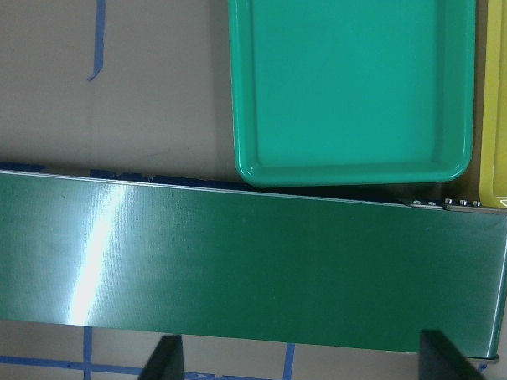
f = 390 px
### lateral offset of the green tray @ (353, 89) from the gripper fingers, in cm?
Should be 7.8 cm right.

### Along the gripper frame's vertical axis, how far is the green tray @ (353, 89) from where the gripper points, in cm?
It's 14.9 cm up.

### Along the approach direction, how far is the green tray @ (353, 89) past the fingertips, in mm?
285 mm ahead.

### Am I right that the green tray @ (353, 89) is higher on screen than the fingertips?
Yes.

